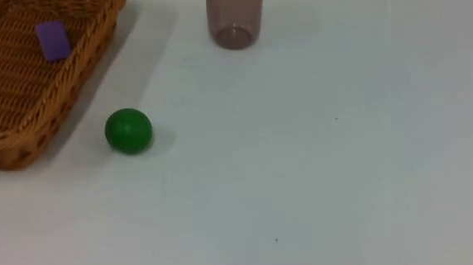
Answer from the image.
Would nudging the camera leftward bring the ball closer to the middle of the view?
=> yes
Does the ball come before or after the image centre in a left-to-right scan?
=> before
